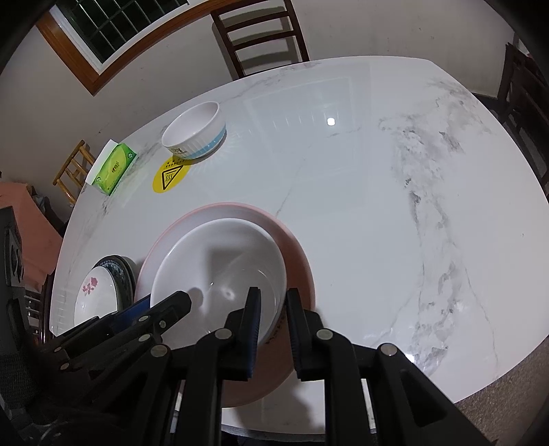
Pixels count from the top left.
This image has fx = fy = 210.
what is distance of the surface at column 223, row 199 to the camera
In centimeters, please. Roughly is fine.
27 cm

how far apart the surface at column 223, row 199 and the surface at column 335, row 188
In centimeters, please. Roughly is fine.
14 cm

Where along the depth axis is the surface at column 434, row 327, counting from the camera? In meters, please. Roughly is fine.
0.14 m

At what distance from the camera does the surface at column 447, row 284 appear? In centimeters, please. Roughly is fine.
15 cm

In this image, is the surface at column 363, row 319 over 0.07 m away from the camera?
yes

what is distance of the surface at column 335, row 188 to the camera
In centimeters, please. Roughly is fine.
23 cm

